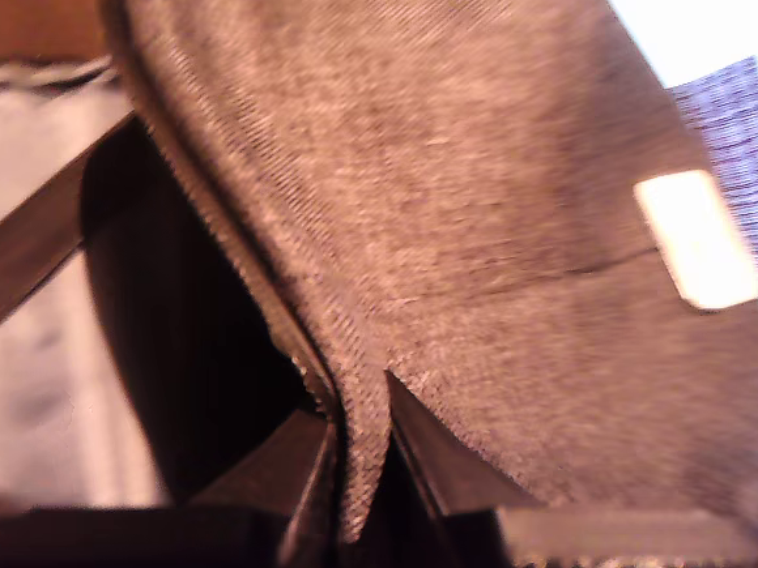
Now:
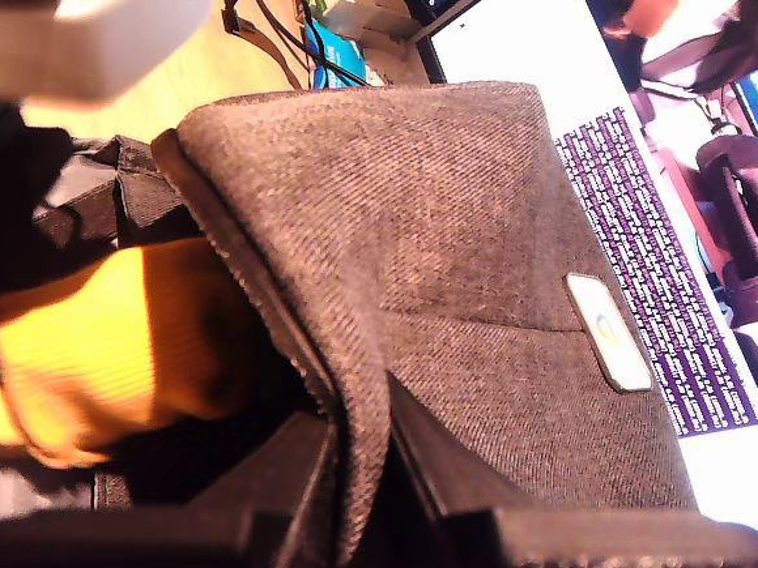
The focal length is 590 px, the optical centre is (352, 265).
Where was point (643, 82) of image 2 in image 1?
out of view
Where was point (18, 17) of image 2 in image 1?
out of view
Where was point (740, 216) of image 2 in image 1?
out of view
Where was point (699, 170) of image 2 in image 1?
out of view
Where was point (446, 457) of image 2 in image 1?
on the gripper
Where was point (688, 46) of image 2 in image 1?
out of view
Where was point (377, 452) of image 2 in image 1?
moved
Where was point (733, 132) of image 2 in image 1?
out of view
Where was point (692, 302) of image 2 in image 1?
out of view
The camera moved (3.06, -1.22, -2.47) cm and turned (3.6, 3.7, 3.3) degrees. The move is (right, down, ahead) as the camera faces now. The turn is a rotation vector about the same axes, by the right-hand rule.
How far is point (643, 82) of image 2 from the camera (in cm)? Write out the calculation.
Match in image 1: out of view, so can't triangulate
Depth ≈ 48.1 cm
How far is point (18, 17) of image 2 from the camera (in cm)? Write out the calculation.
Match in image 1: out of view, so can't triangulate
Depth ≈ 10.0 cm
